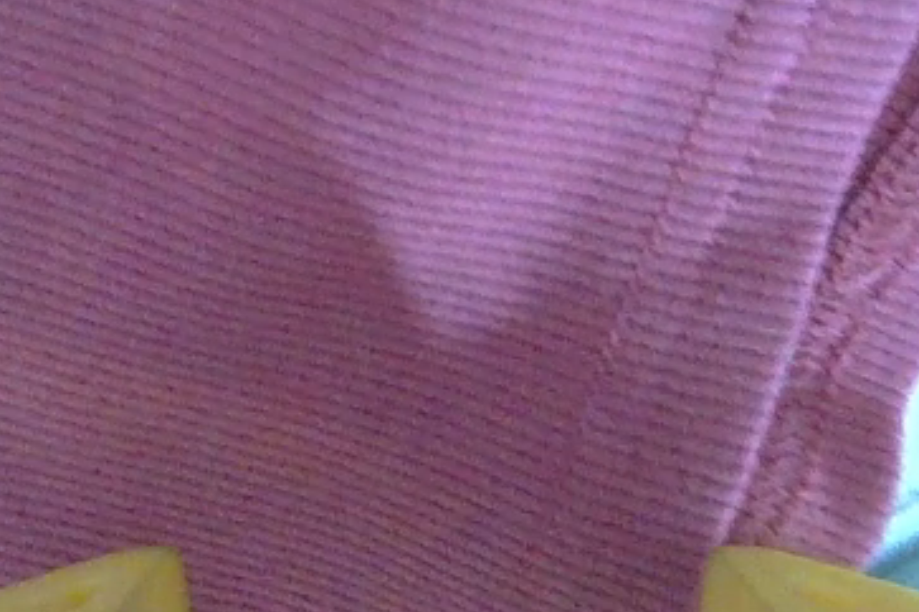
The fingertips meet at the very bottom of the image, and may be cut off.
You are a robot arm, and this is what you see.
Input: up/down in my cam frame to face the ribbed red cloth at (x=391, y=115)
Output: up
